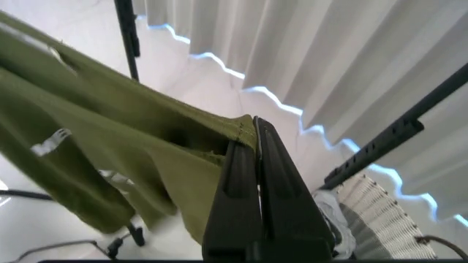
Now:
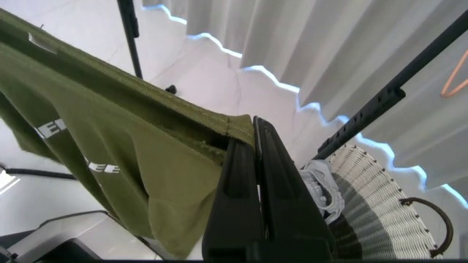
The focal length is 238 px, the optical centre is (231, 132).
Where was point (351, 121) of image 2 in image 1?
[362, 152]
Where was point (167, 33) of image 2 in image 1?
[170, 53]
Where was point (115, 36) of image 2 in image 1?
[117, 54]
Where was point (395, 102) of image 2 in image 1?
[411, 135]
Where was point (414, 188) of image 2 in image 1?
[424, 218]
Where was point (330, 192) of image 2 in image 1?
[340, 229]
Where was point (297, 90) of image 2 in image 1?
[300, 112]
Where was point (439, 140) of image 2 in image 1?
[450, 168]
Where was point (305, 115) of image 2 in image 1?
[308, 138]
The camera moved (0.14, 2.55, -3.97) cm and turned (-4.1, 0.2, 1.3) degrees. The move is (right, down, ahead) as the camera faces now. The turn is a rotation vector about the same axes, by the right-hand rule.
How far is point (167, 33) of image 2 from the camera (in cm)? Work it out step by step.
In image 1: (170, 53)
Lens distortion: small
Corrected for the turn = (170, 53) rotated by (4.1, -0.2, -1.3) degrees = (165, 35)
Parallax in x = 165 - 167 = -2 px, too small to triangulate
Depth ~ 149.4 cm
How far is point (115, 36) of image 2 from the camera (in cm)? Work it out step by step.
In image 1: (117, 54)
Lens distortion: small
Corrected for the turn = (117, 54) rotated by (4.1, -0.2, -1.3) degrees = (111, 37)
Parallax in x = 111 - 115 = -4 px, too small to triangulate
Depth ~ 140.4 cm
